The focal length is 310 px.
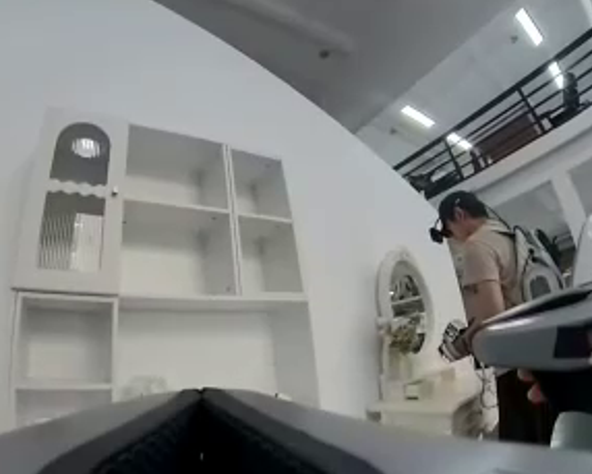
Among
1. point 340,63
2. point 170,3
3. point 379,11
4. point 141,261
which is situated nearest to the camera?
point 141,261

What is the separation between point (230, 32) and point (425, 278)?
182.21 inches

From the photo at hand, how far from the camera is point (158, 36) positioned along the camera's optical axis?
162.0 cm

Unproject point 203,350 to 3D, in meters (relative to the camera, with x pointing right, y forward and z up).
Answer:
(-0.334, 1.107, -0.438)

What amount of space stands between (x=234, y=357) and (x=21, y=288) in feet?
2.70

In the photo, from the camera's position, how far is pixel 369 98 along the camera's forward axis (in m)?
5.76

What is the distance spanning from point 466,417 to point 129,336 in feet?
4.77

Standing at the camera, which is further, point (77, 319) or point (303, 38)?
point (303, 38)

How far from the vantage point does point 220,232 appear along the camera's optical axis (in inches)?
45.58

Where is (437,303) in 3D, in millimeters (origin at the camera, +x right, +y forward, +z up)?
(1053, 2308, -475)

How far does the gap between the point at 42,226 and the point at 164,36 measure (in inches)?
63.08

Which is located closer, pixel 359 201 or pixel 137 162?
pixel 137 162

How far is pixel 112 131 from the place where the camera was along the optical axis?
91.6 cm

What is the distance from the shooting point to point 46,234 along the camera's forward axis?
67.4 centimetres

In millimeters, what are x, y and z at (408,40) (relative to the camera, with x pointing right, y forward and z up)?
(2119, 5068, 3357)

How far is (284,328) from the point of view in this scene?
1.27 metres

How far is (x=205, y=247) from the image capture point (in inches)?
48.69

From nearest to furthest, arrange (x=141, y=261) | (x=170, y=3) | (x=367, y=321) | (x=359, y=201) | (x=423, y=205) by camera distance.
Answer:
(x=141, y=261) < (x=367, y=321) < (x=359, y=201) < (x=423, y=205) < (x=170, y=3)

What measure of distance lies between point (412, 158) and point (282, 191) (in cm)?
492.6

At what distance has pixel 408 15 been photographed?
4.67 meters

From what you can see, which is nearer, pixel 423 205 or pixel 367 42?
pixel 423 205

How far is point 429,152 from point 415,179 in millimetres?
577

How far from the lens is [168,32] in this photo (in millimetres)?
1692
